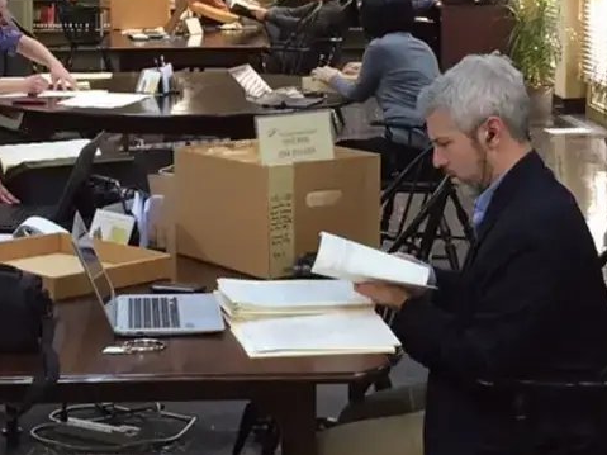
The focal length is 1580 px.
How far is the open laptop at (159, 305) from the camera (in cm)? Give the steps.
Endpoints: (78, 256), (225, 324)
Actual size: about 32.1 cm
Size in the image = sqrt((225 - 78)^2 + (324 - 256)^2) = 162 px
Depth = focal length * actual size / size in the image = 1580 * 32.1 / 162 = 313.1 cm
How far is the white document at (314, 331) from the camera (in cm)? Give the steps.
Endpoints: (234, 337), (392, 331)
Actual size: about 29.8 cm
Size in the image = sqrt((392 - 234)^2 + (337 - 331)^2) = 158 px
Depth = focal length * actual size / size in the image = 1580 * 29.8 / 158 = 298.0 cm
